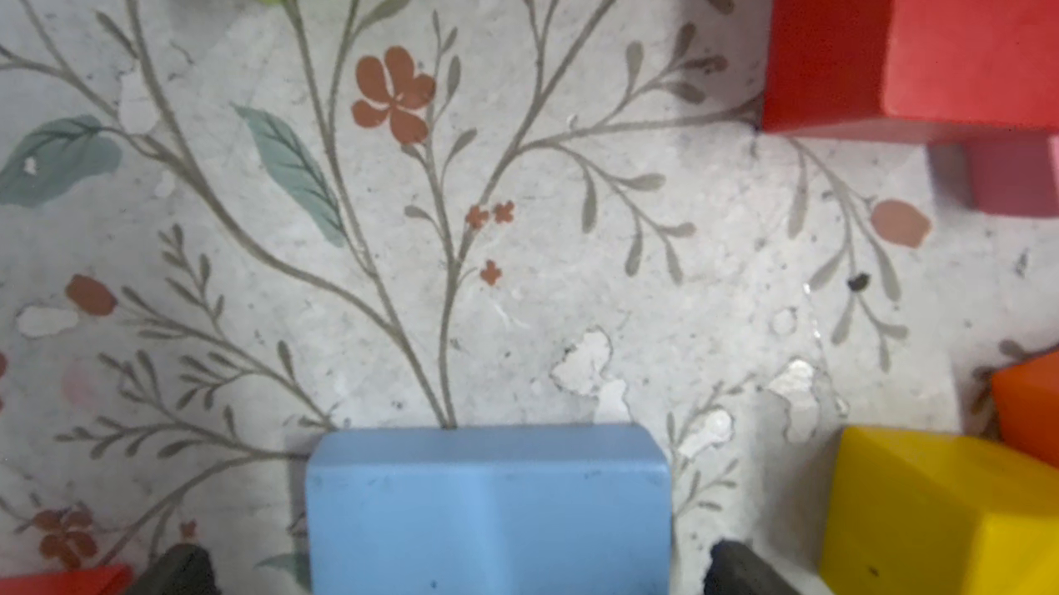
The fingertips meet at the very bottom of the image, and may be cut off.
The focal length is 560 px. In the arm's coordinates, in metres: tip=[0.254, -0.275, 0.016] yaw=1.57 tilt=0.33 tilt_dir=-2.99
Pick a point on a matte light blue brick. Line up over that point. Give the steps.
Matte light blue brick: pixel (490, 530)
Spot straight below the gripper: (474, 565)
Gap right in the image ≈ 0.003 m
Gap up in the image ≈ 0.006 m
Image right, in the arm's axes = (cos(yaw), sin(yaw)) = (cos(1.57), sin(1.57)) = (0.001, 1.000)
Image up, in the arm's axes = (-sin(yaw), cos(yaw)) = (-1.000, 0.001)
Move = gap right * image right + gap up * image up = 0.003 * (0.001, 1.000) + 0.006 * (-1.000, 0.001) = (-0.006, 0.003) m
New position = tip + move = (0.254, -0.275) + (-0.006, 0.003) = (0.248, -0.272) m
Length of the move = sqrt((-0.006)^2 + 0.003^2) = 0.007 m
Already lined up (within 0.02 m)? 0.007 < 0.02, so yes
